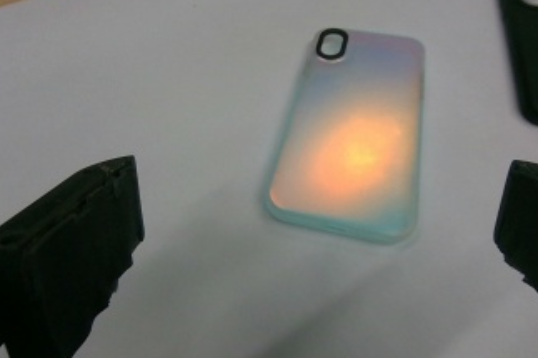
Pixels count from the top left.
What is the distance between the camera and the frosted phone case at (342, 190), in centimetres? 18.9
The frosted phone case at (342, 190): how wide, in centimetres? 7.7
